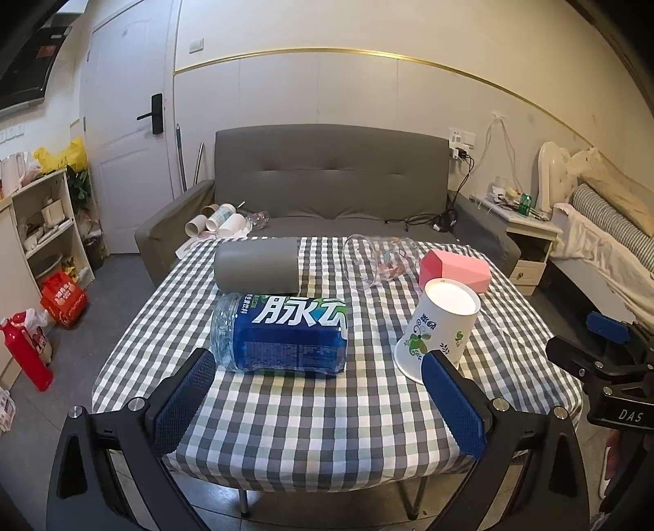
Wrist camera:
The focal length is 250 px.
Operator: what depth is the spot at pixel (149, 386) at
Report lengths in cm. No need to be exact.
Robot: 19 cm
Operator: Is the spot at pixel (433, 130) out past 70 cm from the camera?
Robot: yes
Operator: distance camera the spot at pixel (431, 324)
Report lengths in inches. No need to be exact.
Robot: 7 in
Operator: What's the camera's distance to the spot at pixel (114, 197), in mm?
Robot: 1254 mm
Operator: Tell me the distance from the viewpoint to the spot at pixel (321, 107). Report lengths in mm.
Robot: 1013 mm
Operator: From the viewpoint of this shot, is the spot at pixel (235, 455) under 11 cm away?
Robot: no
